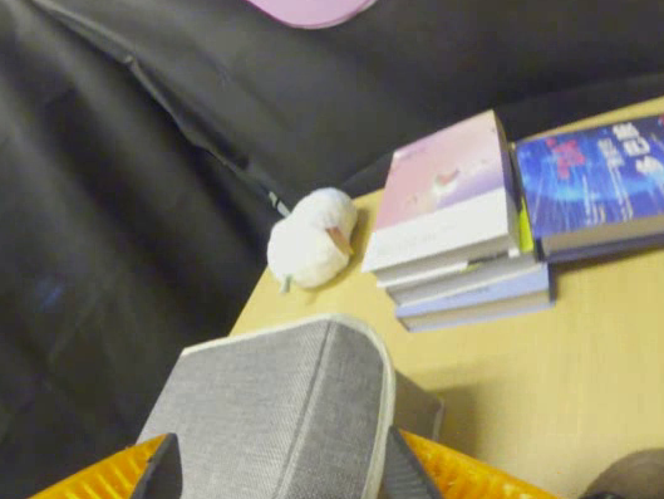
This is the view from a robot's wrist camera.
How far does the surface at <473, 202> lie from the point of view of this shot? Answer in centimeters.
Around 36.9 cm
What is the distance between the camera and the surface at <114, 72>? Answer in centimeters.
Around 77.6 cm
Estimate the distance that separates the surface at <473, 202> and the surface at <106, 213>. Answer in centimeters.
Around 66.9 cm
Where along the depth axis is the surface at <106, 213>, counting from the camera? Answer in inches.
Around 28.2 in
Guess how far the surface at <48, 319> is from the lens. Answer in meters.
Around 0.594 m
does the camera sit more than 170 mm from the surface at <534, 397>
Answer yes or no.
Yes
